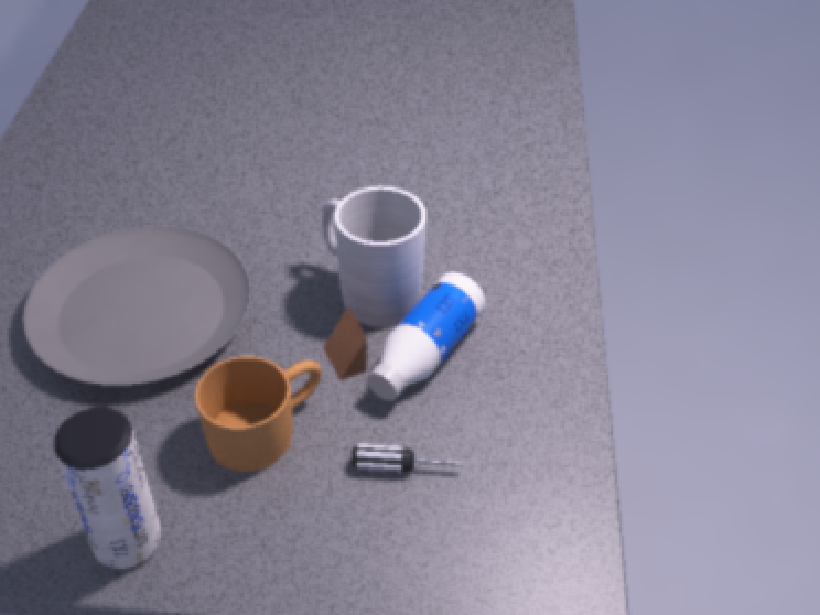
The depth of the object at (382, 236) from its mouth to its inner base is 10.2 cm.
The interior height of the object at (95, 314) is 1.7 cm.
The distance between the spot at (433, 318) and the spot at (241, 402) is 18.0 cm.
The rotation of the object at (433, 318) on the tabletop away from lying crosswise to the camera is 58°.
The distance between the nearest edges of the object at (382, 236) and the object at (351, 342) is 1.9 cm.
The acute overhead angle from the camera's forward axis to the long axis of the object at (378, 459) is 87°.
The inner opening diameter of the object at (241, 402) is 7.1 cm.
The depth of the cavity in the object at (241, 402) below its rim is 5.4 cm.
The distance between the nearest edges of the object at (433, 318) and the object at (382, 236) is 0.9 cm.
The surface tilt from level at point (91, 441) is 0°.
